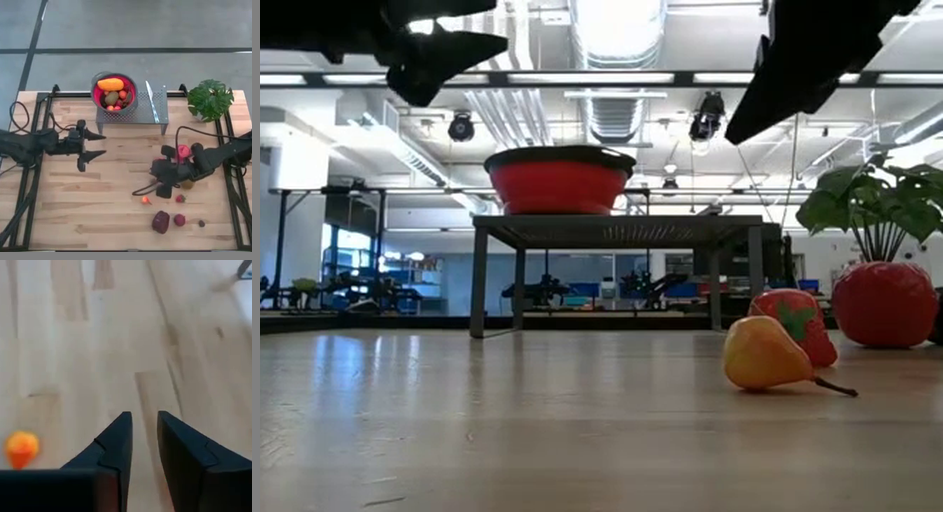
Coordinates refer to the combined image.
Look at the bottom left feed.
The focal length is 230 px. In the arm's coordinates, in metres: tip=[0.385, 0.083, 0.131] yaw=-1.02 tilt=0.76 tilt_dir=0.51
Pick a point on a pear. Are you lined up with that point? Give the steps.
Pear: pixel (19, 448)
Where the gripper would land, going straight down: (131, 454)
Gap right in the picture ≈ -0.103 m
Gap up in the picture ≈ 0.000 m
Picture right, in the arm's axes = (cos(yaw), sin(yaw)) = (cos(-1.02), sin(-1.02)) = (0.523, -0.852)
Picture up, in the arm's axes = (-sin(yaw), cos(yaw)) = (0.852, 0.523)
Move = gap right * picture right + gap up * picture up = -0.103 * (0.523, -0.852) + 0.000 * (0.852, 0.523) = (-0.054, 0.088) m
New position = tip + move = (0.385, 0.083) + (-0.054, 0.088) = (0.331, 0.171) m
Distance to move = sqrt((-0.054)^2 + 0.088^2) = 0.103 m
Lined up (within 0.02 m)? 0.103 >= 0.02, so no
